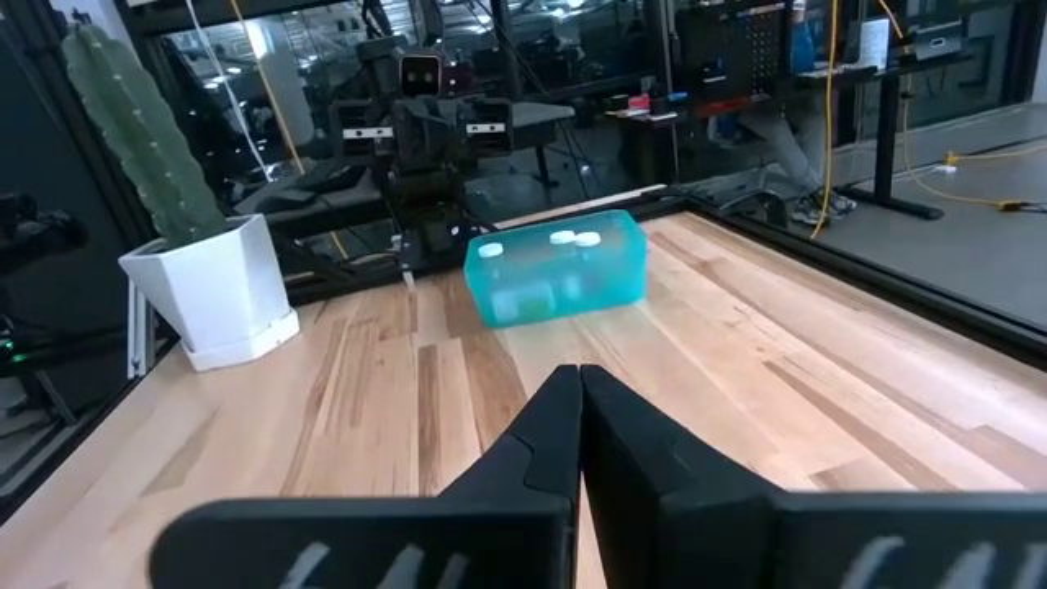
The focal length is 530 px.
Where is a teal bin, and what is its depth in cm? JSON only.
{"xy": [561, 269], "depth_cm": 51.0}
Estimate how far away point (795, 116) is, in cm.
289.4
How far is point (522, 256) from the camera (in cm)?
53.7
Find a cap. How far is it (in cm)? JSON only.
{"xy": [488, 251], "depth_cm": 56.4}
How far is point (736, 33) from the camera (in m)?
2.194
